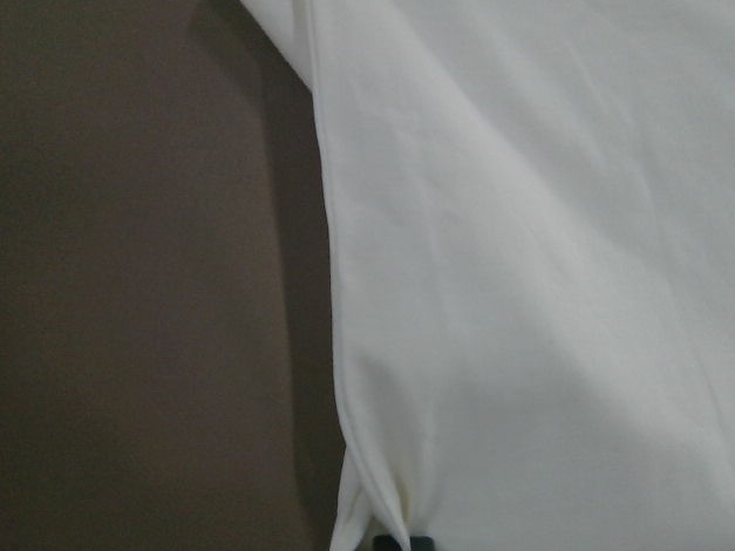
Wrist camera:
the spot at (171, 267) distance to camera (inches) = 6.6
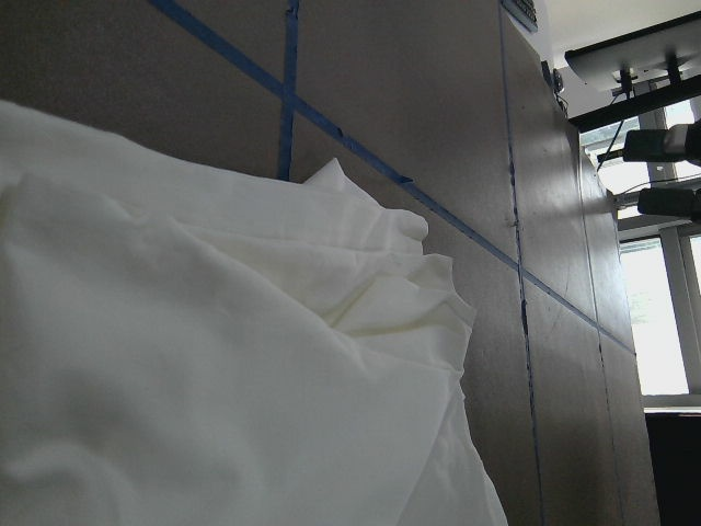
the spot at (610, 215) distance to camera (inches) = 49.8
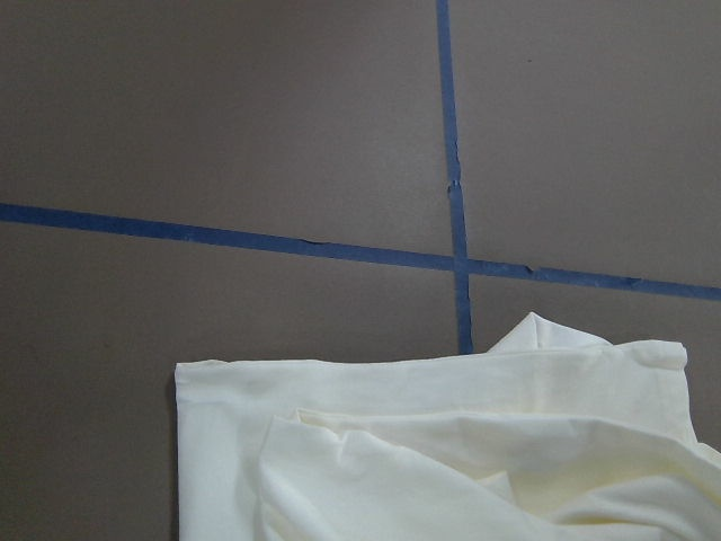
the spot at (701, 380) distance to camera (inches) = 13.8
